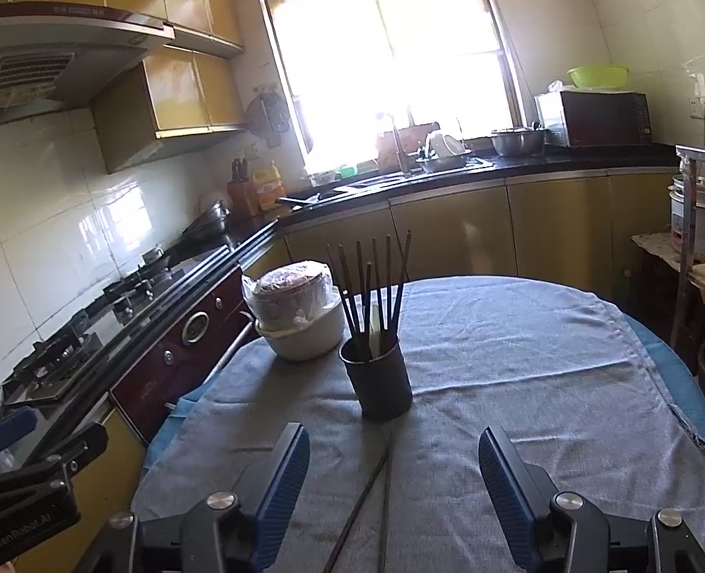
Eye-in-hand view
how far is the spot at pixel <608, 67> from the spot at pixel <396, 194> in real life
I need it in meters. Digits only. 1.134
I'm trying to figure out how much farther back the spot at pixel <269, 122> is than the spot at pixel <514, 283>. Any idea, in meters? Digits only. 1.033
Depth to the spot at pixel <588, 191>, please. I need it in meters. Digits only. 1.097
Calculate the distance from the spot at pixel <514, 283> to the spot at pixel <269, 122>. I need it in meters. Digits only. 1.563
